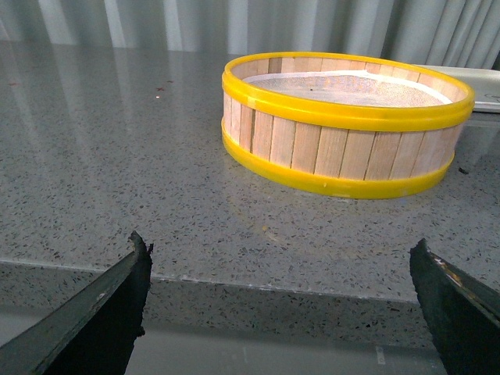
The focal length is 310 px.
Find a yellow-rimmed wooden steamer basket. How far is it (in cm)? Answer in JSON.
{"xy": [326, 146], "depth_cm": 21.4}
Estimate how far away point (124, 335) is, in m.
0.083
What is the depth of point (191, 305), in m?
0.170
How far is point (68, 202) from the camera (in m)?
0.213
